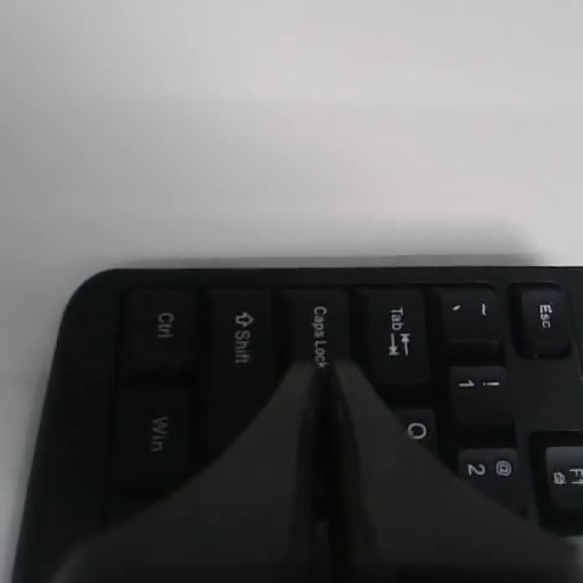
- Figure out the three-component gripper-frame offset to the key at pixel x=394, y=333. Measure in millimetres. Reply in plain English.
- The TCP reaches the key at pixel x=394, y=333 after a tool-frame translation of 18 mm to the right, 7 mm up and 31 mm forward.
- What is the distance between the camera and the keyboard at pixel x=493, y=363 (millimetres)? Reply in plain English.
- The keyboard has a depth from the camera of 148 mm.
- Does the keyboard lie on the left-hand or right-hand side of the gripper? Reply in plain English.
- The side of the gripper that the keyboard is on is the right.
